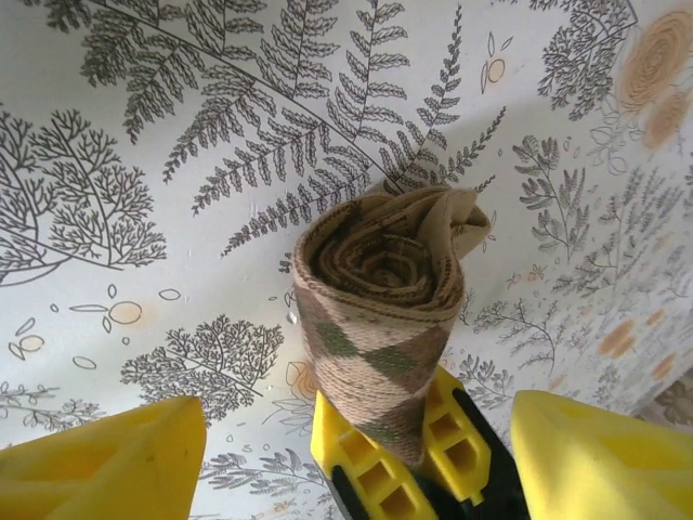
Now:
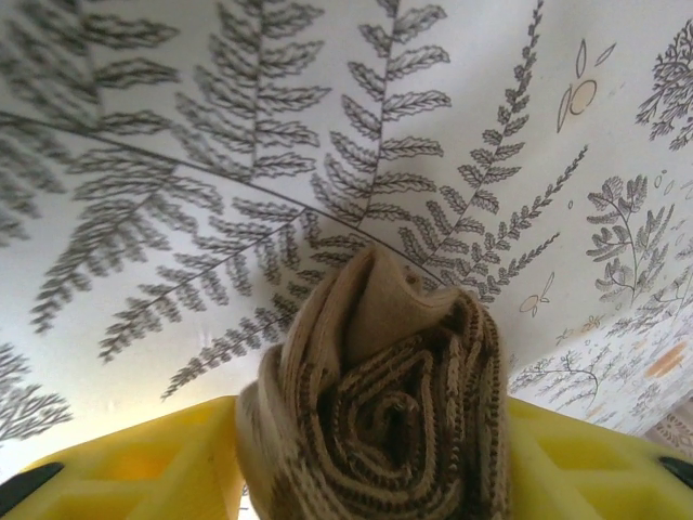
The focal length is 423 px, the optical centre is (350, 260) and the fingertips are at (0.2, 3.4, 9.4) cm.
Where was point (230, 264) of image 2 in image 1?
[275, 154]
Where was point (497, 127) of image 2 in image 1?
[440, 84]
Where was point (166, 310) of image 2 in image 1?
[234, 181]
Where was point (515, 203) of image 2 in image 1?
[458, 143]
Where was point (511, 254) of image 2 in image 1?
[460, 186]
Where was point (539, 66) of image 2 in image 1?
[464, 46]
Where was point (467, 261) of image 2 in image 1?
[427, 185]
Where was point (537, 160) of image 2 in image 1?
[470, 112]
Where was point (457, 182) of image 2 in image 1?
[416, 120]
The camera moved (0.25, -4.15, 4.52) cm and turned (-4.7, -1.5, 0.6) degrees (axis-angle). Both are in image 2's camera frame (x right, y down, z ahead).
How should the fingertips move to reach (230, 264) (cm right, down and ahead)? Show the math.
Match in image 1: (275, 154)
Lens distortion: small
Without the rotation = (275, 154) rotated by (4.7, 1.5, -0.6) degrees = (283, 118)
Shift in y = 118 − 264 = -146 px
Pixels from centre = 118 − 260 = -142 px
Depth = (focal length × move down − pixels from centre × move ahead) / shift = (423 × (-4.15) − (-142) × 4.52) / (-146) = (-1755.45 − (-641.84)) / (-146) = -1113.61 / (-146) = 7.6 cm
Right of the camera = (x − centre x) × depth / focal length = (230 − 350) × 7.6 / 423 = -2.2 cm
Down from the camera = (y − centre y) × depth / focal length = (264 − 260) × 7.6 / 423 = 0.1 cm
From the fingertips = (right, down, depth) − fingertips = (-2.2, 0.1, 7.6) − (0.2, 3.4, 9.4) = (-2.4, -3.3, -1.8) cm
Between the fingers? no
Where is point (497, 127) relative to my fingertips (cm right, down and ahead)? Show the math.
Match in image 1: (440, 84)
Lens distortion: small
Without the rotation = (440, 84) rotated by (4.7, 1.5, -0.6) degrees = (453, 39)
Shift in y = 39 − 127 = -88 px
Pixels from centre = 39 − 260 = -221 px
Depth = (focal length × move down − pixels from centre × move ahead) / shift = (423 × (-4.15) − (-221) × 4.52) / (-88) = (-1755.45 − (-998.92)) / (-88) = -756.53 / (-88) = 8.6 cm
Right of the camera = (x − centre x) × depth / focal length = (497 − 350) × 8.6 / 423 = 3.0 cm
Down from the camera = (y − centre y) × depth / focal length = (127 − 260) × 8.6 / 423 = -2.7 cm
From the fingertips = (right, down, depth) − fingertips = (3.0, -2.7, 8.6) − (0.2, 3.4, 9.4) = (2.8, -6.1, -0.8) cm
Between the fingers? no
